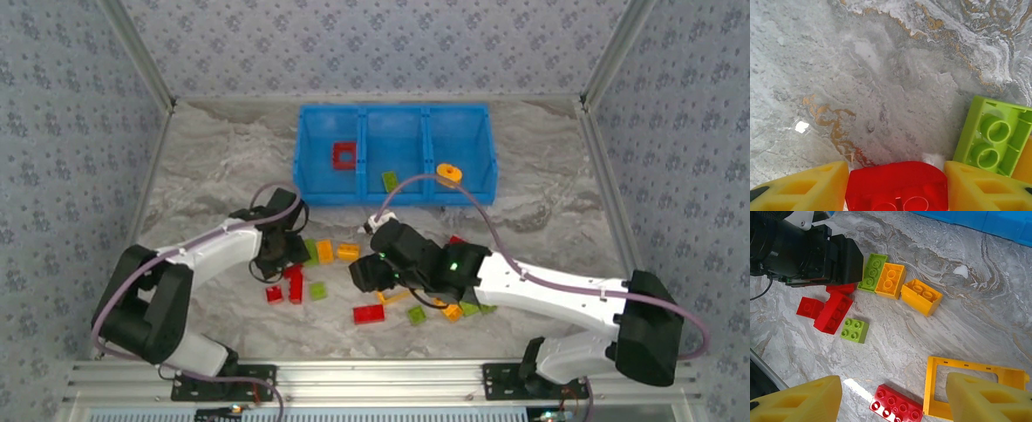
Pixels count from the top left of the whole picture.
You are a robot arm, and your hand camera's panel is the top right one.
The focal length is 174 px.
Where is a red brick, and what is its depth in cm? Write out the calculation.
Location: (897, 184)
Endpoints: (847, 186), (947, 186)
Apparent span = 947 - 847 = 100 px
Physical span ~ 4.7 cm
Depth = focal length * physical span / apparent span = 174 * 4.7 / 100 = 8.2 cm
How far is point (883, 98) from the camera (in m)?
0.091
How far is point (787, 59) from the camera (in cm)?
8.1
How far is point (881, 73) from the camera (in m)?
0.087
